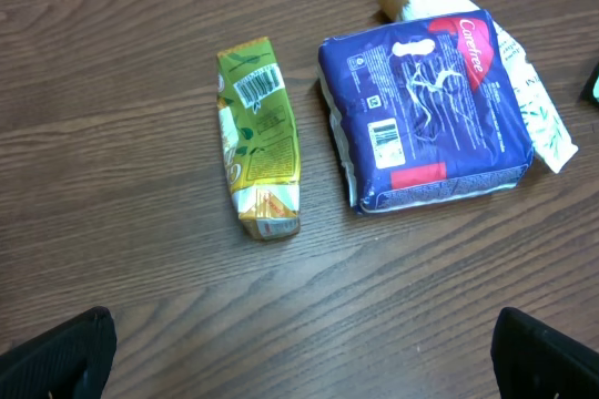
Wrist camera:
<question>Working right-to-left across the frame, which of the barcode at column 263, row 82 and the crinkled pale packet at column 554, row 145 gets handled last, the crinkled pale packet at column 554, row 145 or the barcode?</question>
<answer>The barcode</answer>
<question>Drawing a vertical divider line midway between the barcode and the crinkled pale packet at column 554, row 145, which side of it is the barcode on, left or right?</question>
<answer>Left</answer>
